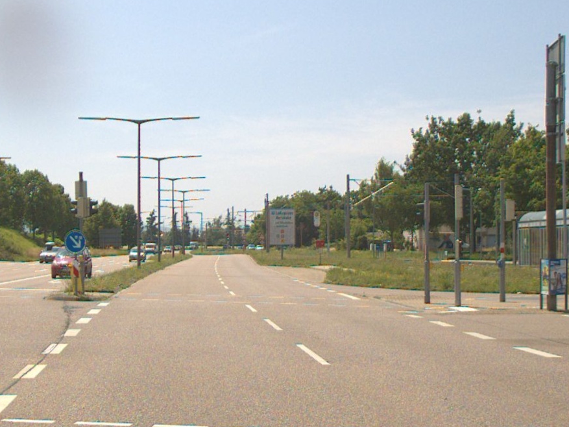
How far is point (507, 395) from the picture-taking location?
37.5 ft

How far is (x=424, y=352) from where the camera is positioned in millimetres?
15980

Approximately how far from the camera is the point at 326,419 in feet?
31.0

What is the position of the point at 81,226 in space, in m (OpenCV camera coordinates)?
(-6.49, 0.40, 33.16)

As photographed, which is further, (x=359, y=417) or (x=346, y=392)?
(x=346, y=392)

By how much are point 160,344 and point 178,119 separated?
47995 millimetres

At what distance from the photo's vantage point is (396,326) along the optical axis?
70.6 feet

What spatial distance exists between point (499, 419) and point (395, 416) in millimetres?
930

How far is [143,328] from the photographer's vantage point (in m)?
19.8

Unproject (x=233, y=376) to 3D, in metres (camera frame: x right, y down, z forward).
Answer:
(-0.62, 1.88, 12.63)

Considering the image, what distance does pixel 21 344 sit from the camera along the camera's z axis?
16.3m

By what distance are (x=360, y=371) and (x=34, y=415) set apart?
5.05 metres

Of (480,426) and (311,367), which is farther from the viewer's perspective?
(311,367)

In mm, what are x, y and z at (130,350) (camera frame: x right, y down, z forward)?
(-2327, 1979, 15675)

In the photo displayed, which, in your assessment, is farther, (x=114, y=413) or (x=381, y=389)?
(x=381, y=389)

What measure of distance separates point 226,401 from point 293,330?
9.29m

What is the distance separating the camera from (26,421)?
29.9 ft

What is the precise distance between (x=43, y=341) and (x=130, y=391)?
6.34m

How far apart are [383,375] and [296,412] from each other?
3.29 metres

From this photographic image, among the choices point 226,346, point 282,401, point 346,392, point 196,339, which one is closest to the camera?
point 282,401

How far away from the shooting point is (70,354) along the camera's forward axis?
1500cm

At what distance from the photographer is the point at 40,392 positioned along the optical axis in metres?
10.9

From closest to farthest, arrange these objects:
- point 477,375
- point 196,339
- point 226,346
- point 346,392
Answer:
1. point 346,392
2. point 477,375
3. point 226,346
4. point 196,339
